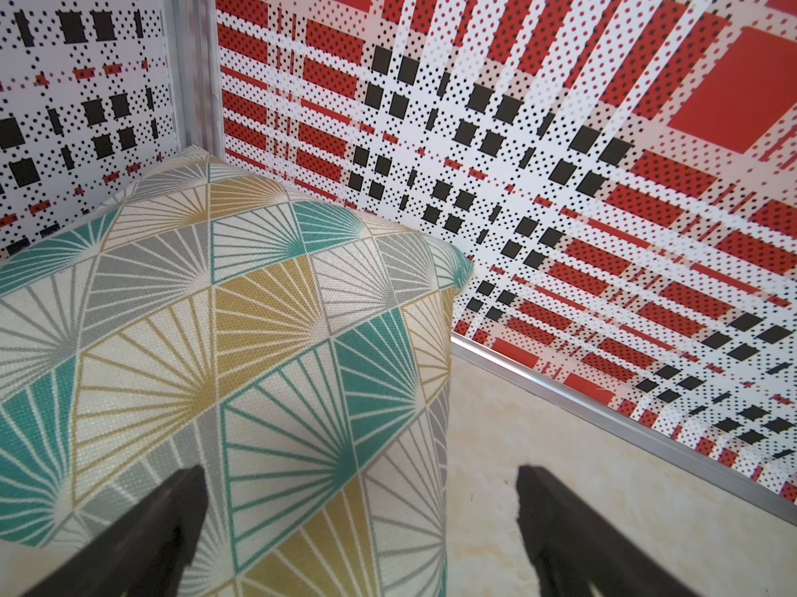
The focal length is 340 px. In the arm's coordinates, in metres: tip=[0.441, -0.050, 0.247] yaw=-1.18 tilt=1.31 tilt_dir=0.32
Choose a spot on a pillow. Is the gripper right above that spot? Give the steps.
Pillow: pixel (185, 310)
Spot straight below the gripper: (306, 566)
Offset right in the picture: about -0.090 m
Offset up in the picture: about 0.107 m
Picture right, in the arm's axes = (cos(yaw), sin(yaw)) = (cos(-1.18), sin(-1.18)) = (0.381, -0.925)
Picture up, in the arm's axes = (-sin(yaw), cos(yaw)) = (0.925, 0.381)
Move = offset right * picture right + offset up * picture up = -0.090 * (0.381, -0.925) + 0.107 * (0.925, 0.381) = (0.065, 0.124) m
Goal = tip + move = (0.441, -0.050) + (0.065, 0.124) = (0.506, 0.074) m
Length of the move = sqrt(0.065^2 + 0.124^2) = 0.140 m
Lined up (within 0.02 m)? 0.140 >= 0.02, so no
